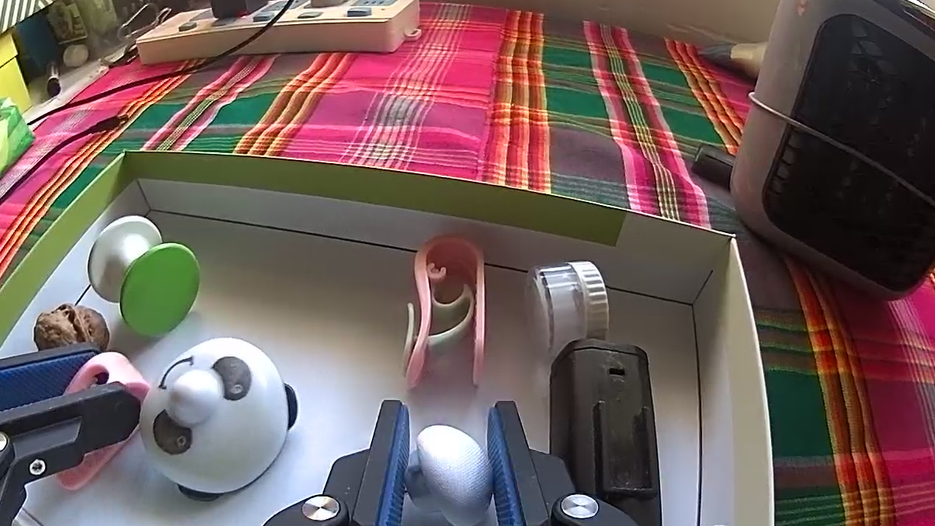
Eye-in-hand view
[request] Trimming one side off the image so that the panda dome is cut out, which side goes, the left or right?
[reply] left
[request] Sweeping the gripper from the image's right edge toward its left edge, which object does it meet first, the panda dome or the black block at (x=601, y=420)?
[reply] the black block
